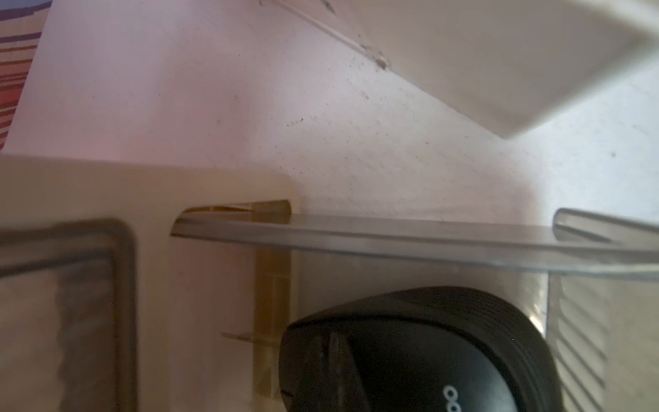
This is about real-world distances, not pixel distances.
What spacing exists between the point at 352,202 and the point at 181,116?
12.0 cm

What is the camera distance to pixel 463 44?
0.223ft

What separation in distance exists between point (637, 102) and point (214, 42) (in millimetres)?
193

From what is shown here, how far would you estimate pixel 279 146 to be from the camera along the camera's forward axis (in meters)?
0.15

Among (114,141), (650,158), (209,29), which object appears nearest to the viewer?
(650,158)

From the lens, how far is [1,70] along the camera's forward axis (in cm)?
23.1

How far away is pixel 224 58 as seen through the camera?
159 mm

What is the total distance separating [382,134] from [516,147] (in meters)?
0.05

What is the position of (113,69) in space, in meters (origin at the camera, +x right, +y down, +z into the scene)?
(-0.150, -0.089, 0.192)

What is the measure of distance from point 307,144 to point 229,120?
52mm

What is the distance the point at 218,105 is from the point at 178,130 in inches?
1.32

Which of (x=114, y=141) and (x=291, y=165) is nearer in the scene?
(x=291, y=165)

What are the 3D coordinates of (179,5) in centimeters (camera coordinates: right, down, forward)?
(-9.2, -11.5, 16.8)

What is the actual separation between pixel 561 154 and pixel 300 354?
4.71 inches

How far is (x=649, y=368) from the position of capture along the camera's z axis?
105 millimetres

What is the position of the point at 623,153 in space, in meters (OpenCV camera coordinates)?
(0.104, -0.018, 0.102)

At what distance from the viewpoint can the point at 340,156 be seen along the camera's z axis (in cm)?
13.9

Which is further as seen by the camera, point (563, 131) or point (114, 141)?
point (114, 141)

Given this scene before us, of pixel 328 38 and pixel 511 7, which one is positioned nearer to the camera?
pixel 511 7

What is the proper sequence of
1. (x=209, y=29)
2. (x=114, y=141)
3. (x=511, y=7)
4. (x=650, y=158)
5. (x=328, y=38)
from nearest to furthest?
1. (x=511, y=7)
2. (x=650, y=158)
3. (x=328, y=38)
4. (x=209, y=29)
5. (x=114, y=141)

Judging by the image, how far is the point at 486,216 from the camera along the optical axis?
119 millimetres

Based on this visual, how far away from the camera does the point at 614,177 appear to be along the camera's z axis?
0.10 m

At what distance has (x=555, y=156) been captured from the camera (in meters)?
0.11
